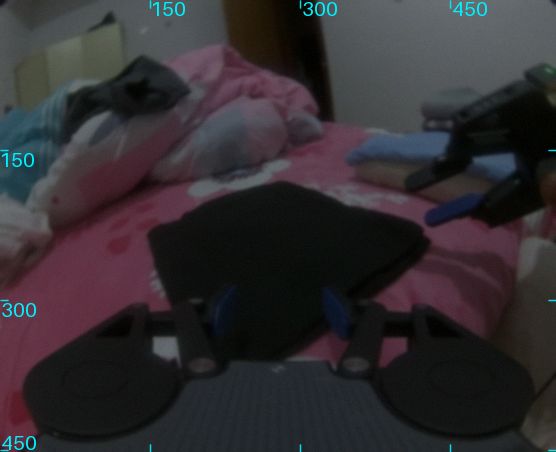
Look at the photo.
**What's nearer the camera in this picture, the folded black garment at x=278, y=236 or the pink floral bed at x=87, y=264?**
I'd say the folded black garment.

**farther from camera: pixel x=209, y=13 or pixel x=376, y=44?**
Pixel x=209, y=13, I'd say.

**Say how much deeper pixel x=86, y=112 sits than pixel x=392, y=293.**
Approximately 22.5 cm.

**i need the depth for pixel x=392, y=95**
Approximately 143.4 cm.

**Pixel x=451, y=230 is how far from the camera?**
Pixel x=451, y=230 sits about 24.3 cm away.

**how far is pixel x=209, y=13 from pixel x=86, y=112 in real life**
It's about 234.0 cm.

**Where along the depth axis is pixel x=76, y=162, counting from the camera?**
I'd say 39.1 cm.

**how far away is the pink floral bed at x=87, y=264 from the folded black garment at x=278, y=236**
About 29.3 cm apart.

